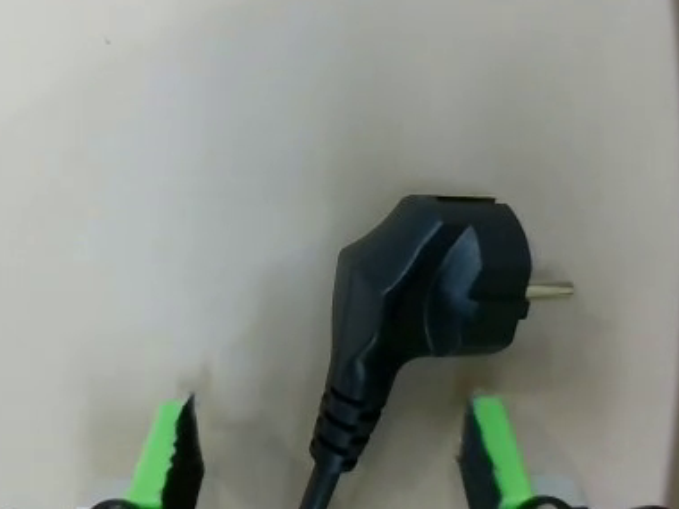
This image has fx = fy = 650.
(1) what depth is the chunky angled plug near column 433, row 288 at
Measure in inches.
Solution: About 5.2 inches.
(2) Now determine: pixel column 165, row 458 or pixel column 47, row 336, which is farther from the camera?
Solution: Pixel column 47, row 336.
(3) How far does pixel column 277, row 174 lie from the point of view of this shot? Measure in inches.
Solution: Its depth is about 6.3 inches.
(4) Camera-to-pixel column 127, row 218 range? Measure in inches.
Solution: I'd say 6.3 inches.
